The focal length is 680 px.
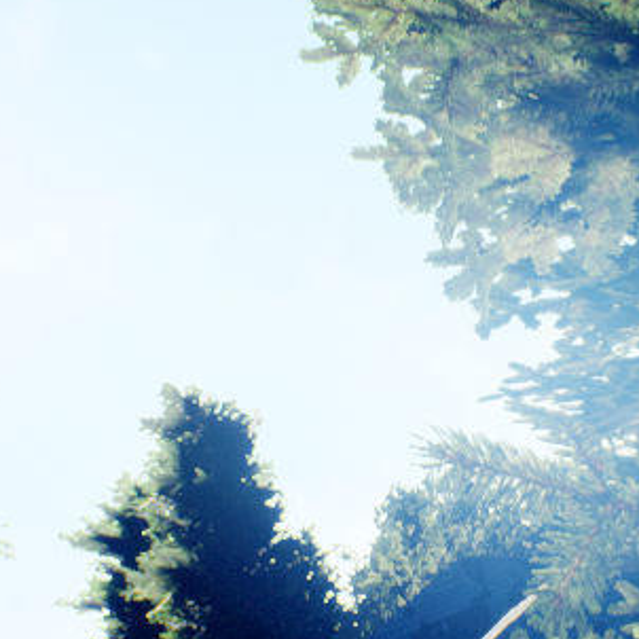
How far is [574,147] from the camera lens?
3.00 metres

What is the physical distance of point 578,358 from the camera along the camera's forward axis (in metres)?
5.65

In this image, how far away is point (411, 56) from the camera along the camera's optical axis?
499 cm

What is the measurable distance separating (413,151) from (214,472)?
18351mm

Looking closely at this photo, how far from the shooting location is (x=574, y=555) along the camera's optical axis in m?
1.44

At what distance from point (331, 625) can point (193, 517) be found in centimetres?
502

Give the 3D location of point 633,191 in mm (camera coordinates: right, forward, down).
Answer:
(1434, 2899, -591)

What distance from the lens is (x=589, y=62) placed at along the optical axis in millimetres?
2987

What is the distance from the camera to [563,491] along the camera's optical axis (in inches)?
59.8

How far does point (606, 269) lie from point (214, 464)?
2040 cm

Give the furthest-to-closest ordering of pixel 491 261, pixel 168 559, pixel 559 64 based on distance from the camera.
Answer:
1. pixel 168 559
2. pixel 491 261
3. pixel 559 64

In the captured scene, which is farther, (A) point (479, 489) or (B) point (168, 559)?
(B) point (168, 559)

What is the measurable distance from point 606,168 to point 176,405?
21.8 metres

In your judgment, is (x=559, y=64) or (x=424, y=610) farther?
(x=424, y=610)

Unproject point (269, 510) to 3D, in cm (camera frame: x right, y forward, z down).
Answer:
(-135, 2073, 572)

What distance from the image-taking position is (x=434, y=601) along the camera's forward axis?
102ft

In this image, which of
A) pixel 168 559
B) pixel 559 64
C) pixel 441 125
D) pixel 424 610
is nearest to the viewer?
pixel 559 64

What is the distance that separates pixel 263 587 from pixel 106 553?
1237 inches

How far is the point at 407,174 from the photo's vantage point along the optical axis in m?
4.43

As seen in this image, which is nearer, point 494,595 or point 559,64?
point 559,64

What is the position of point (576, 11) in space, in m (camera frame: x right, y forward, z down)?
(1.08, 2.73, -1.30)

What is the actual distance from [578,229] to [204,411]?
19.8m

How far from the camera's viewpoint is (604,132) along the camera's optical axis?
3757 mm
